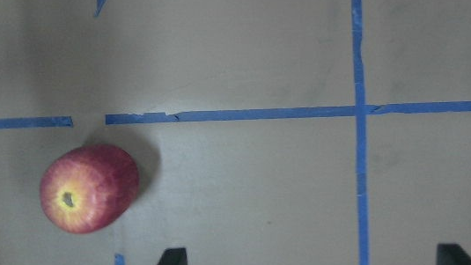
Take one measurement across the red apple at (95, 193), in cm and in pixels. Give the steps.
True size ≈ 7.0 cm
Opposite edges: (60, 158), (118, 216)
Apparent size = √((118 − 60)² + (216 − 158)²) = 82 px
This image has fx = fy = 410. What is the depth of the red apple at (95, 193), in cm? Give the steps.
Distance from the camera = focal length × true size ÷ apparent size = 410 × 7.0 ÷ 82 = 35.0 cm
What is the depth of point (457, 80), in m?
0.396
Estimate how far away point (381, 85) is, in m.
0.397
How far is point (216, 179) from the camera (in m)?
0.405
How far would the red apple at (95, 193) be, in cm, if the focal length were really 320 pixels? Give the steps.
Distance from the camera = focal length × true size ÷ apparent size = 320 × 7.0 ÷ 82 = 27.3 cm
